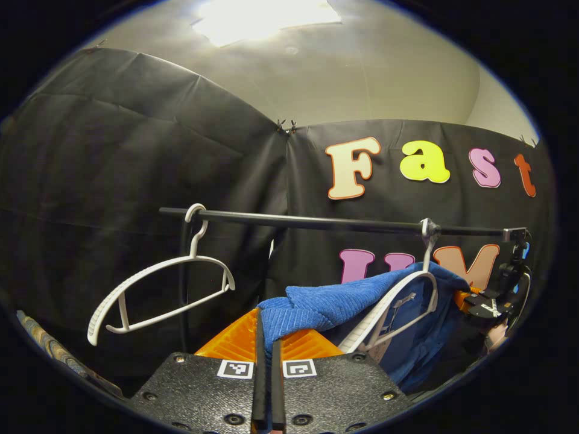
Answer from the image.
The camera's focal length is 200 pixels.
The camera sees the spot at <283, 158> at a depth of 45.0in.
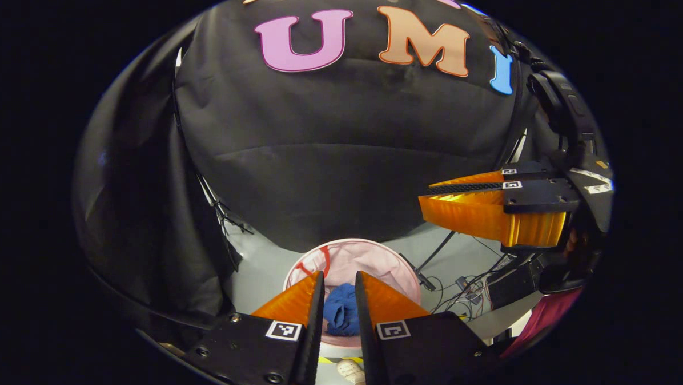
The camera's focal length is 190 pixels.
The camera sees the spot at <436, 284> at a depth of 22.6in.
